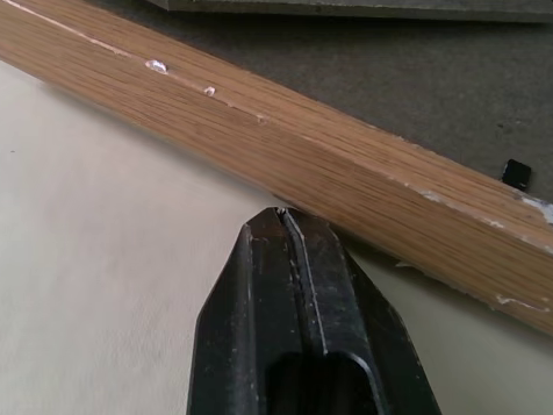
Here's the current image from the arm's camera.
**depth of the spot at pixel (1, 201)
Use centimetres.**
I'd say 10.3 cm.

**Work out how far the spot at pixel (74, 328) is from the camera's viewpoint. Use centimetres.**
9.0 cm or so.

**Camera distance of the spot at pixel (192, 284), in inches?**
Depth: 3.9 in.

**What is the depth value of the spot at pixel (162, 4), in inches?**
It's 3.4 in away.

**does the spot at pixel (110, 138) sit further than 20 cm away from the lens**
No

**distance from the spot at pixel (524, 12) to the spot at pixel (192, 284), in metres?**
About 0.103 m.

